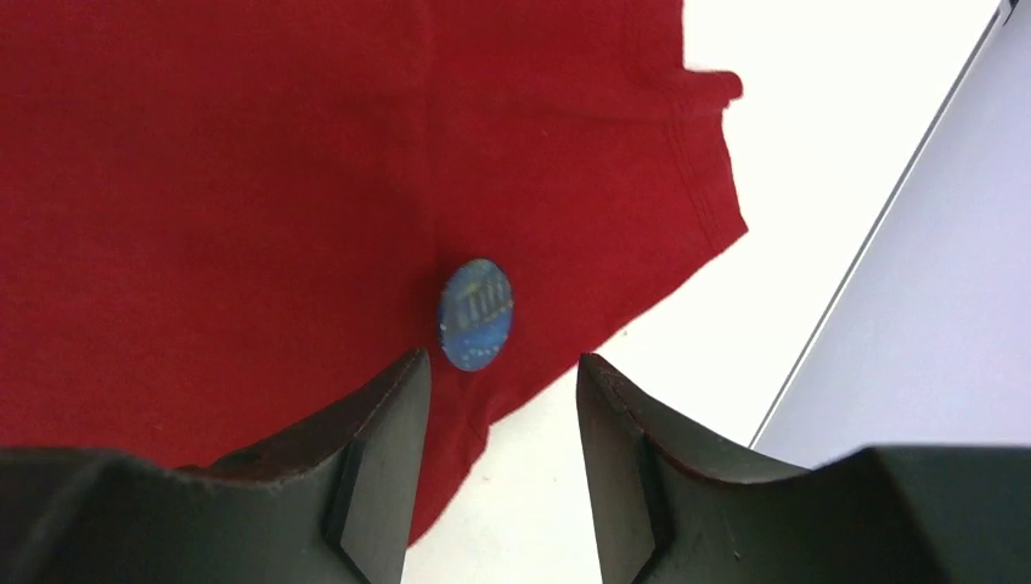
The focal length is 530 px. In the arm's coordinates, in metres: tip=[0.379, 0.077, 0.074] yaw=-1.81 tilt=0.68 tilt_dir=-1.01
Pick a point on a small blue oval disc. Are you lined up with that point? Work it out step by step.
Small blue oval disc: pixel (475, 313)
Where the gripper would land, going straight down: (422, 284)
Offset right in the picture ≈ 0.016 m
Offset up in the picture ≈ -0.011 m
Picture right, in the arm's axes = (cos(yaw), sin(yaw)) = (cos(-1.81), sin(-1.81)) = (-0.237, -0.972)
Picture up, in the arm's axes = (-sin(yaw), cos(yaw)) = (0.972, -0.237)
Move = offset right * picture right + offset up * picture up = 0.016 * (-0.237, -0.972) + (-0.011) * (0.972, -0.237) = (-0.014, -0.013) m
New position = tip + move = (0.379, 0.077) + (-0.014, -0.013) = (0.365, 0.064) m
Distance to move = sqrt((-0.014)^2 + (-0.013)^2) = 0.019 m
Lined up (within 0.02 m)? 0.019 < 0.02, so yes
